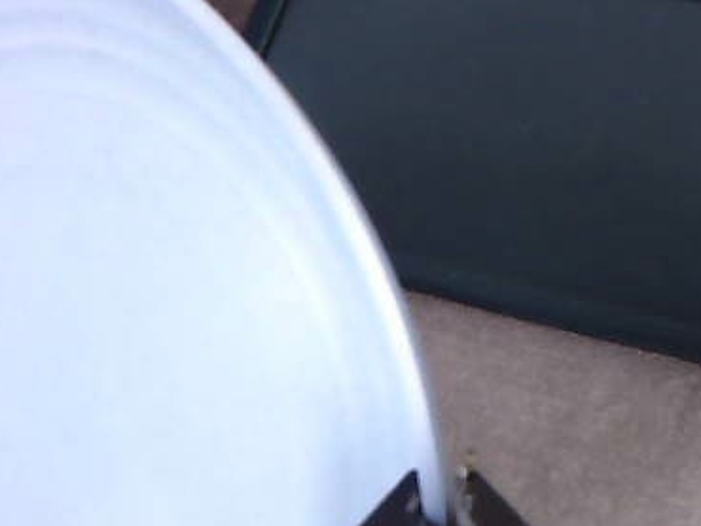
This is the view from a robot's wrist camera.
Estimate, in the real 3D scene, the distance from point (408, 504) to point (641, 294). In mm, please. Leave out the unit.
234
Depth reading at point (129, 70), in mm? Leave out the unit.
156
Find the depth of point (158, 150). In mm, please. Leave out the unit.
158
